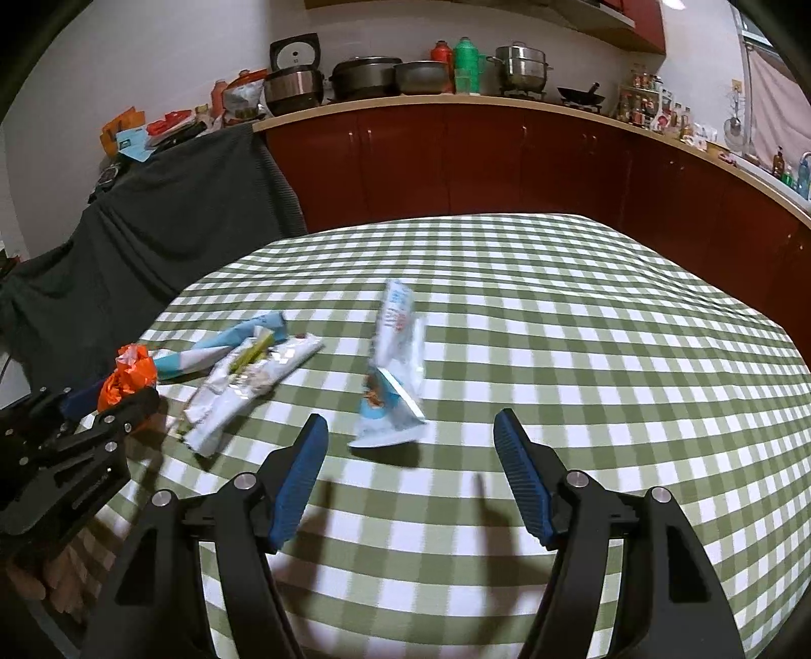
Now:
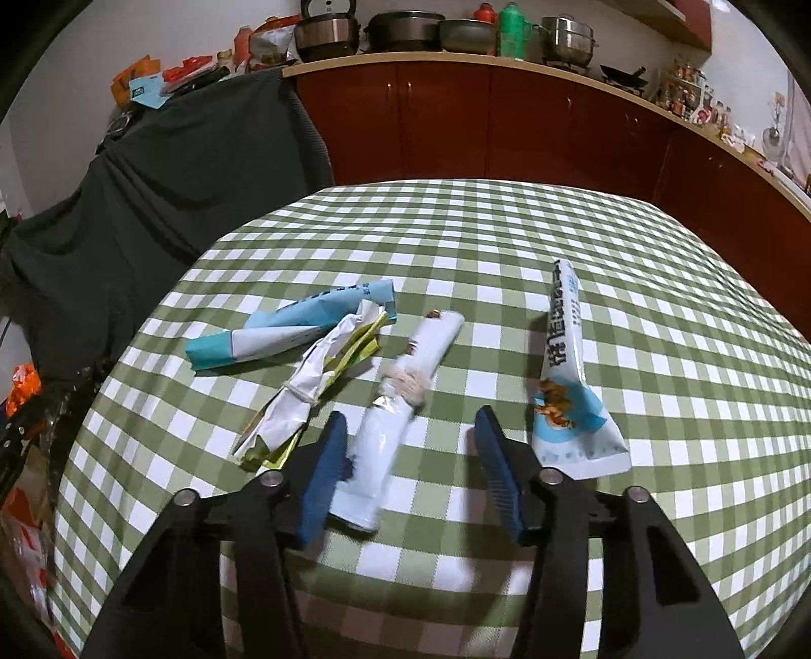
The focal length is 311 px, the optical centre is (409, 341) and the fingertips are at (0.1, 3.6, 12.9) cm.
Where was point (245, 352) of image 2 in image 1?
[187, 366]
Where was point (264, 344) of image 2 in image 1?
[199, 360]
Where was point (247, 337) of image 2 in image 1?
[189, 355]
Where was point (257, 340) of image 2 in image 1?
[195, 357]
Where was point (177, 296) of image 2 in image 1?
[152, 333]
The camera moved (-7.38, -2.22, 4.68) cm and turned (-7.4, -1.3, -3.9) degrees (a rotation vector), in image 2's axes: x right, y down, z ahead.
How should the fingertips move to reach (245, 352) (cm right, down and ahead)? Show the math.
Same point in image 1: (187, 366)
Lens distortion: too large to triangulate
Depth ≈ 13.9 cm
Right of the camera ≈ -8.2 cm
Down from the camera ≈ 0.6 cm
Offset = (right, down, depth) - fingertips = (-8.2, 0.6, 13.9) - (0.1, 3.6, 12.9) = (-8.3, -3.0, 1.0) cm
Between the fingers? no
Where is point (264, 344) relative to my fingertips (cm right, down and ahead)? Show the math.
Same point in image 1: (199, 360)
Lens distortion: too large to triangulate
Depth ≈ 14.0 cm
Right of the camera ≈ -7.0 cm
Down from the camera ≈ 0.2 cm
Offset = (right, down, depth) - fingertips = (-7.0, 0.2, 14.0) - (0.1, 3.6, 12.9) = (-7.1, -3.4, 1.1) cm
Between the fingers? no
